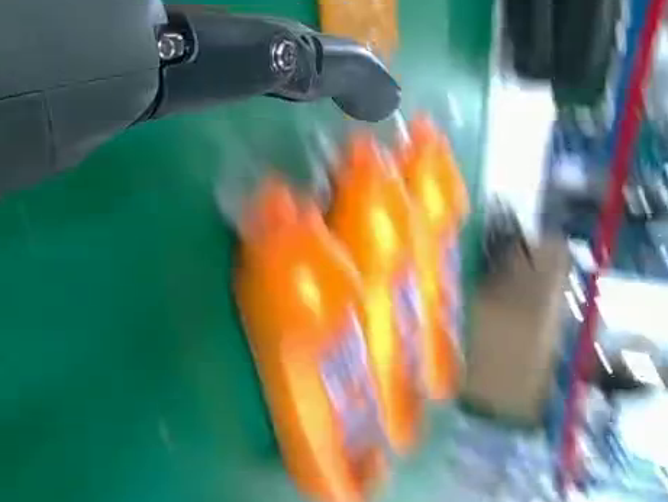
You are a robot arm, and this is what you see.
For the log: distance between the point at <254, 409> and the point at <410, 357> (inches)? ~5.5 inches.
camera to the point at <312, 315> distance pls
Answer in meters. ~0.352 meters.
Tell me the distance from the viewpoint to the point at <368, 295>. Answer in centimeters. ~43.1 centimeters.
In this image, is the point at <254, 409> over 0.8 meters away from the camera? No.
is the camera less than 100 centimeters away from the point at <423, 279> Yes.
